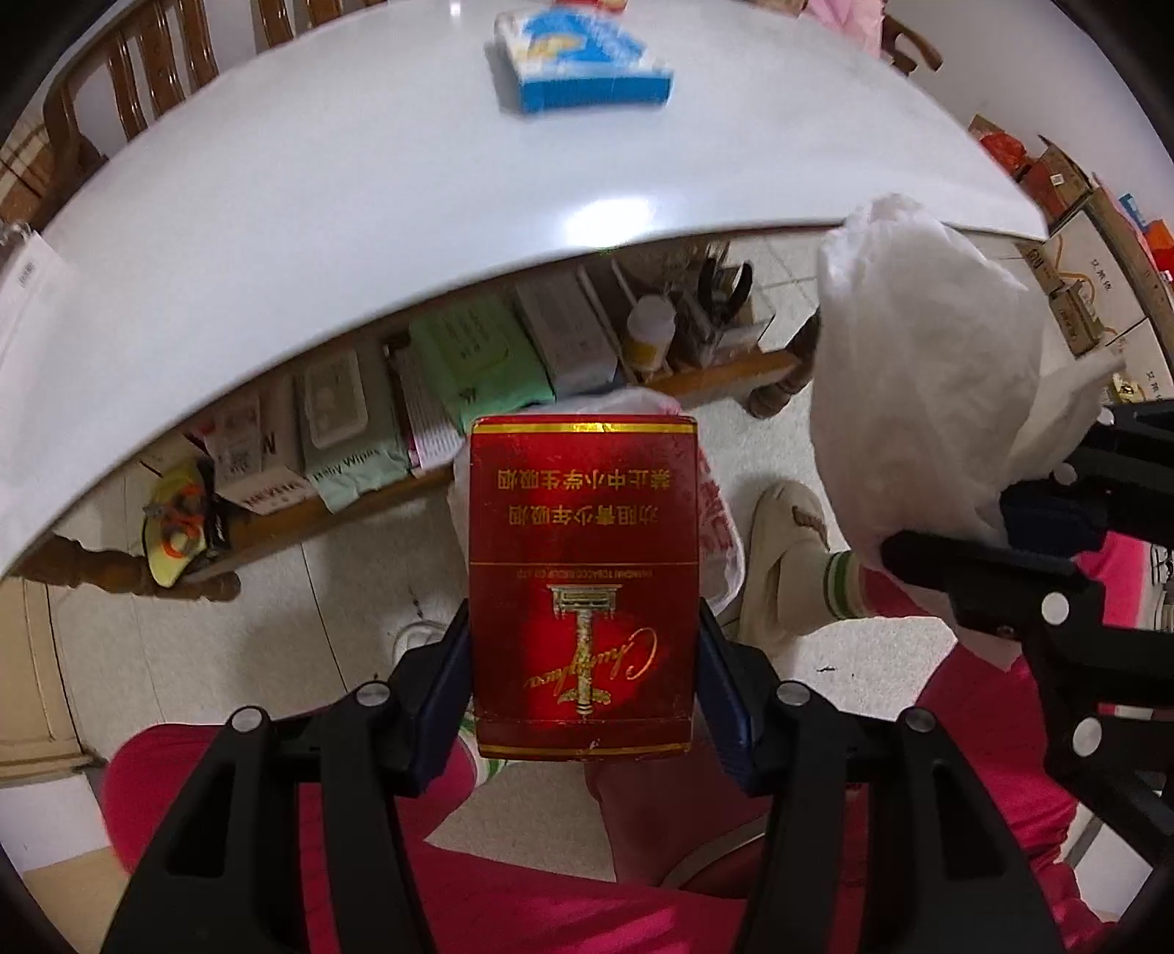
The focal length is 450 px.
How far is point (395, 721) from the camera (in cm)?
7.1
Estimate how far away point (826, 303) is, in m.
0.072
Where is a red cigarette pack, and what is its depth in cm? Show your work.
Pixel: (584, 580)
Opposite edges: (468, 586), (701, 589)
Apparent size = √((701 - 468)² + (589 - 586)²) = 233 px
True size ≈ 5.5 cm
Distance = focal length × true size / apparent size = 450 × 5.5 / 233 = 10.6 cm
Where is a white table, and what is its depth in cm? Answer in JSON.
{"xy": [367, 221], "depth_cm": 11.9}
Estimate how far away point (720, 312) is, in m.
0.440
